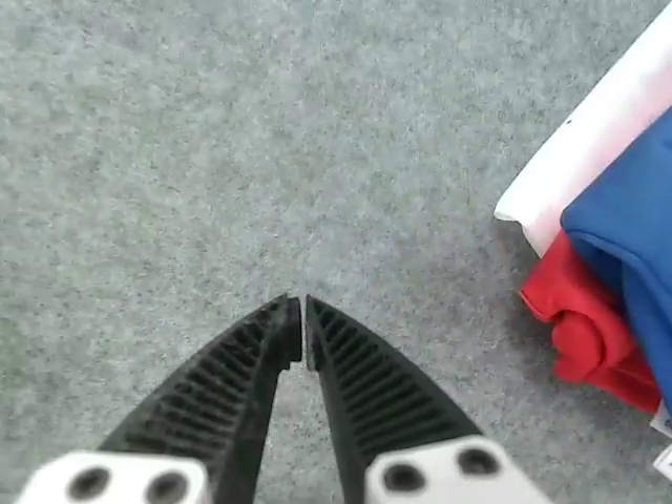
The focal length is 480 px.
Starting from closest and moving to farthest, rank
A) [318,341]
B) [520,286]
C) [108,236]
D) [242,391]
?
[242,391], [318,341], [108,236], [520,286]

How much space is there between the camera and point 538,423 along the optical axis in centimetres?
21.8

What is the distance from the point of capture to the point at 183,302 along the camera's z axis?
190 mm

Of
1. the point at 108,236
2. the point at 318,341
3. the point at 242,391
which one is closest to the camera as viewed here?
the point at 242,391

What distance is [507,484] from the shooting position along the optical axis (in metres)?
0.072

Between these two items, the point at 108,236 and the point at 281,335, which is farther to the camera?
the point at 108,236

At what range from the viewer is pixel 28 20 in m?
0.172

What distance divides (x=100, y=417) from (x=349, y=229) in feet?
0.408

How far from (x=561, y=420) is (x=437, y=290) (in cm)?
8.7

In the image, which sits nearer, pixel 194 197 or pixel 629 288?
pixel 629 288

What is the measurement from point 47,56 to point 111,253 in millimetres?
75

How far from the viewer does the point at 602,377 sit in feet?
0.621

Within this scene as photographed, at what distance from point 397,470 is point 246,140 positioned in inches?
5.57

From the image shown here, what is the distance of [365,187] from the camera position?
0.194 m

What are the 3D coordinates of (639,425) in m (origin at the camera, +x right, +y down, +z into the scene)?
(0.147, 0.085, 0.226)

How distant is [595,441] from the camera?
22.3cm

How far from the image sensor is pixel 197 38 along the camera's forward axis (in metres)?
0.180

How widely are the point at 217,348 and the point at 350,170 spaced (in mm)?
105

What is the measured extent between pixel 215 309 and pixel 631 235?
0.483 ft

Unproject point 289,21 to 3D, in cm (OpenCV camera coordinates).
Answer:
(-1.6, -8.6, 18.4)

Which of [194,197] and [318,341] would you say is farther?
[194,197]

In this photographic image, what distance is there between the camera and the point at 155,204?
0.185 meters

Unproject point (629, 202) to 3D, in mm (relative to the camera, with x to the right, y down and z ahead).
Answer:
(91, -13, 146)
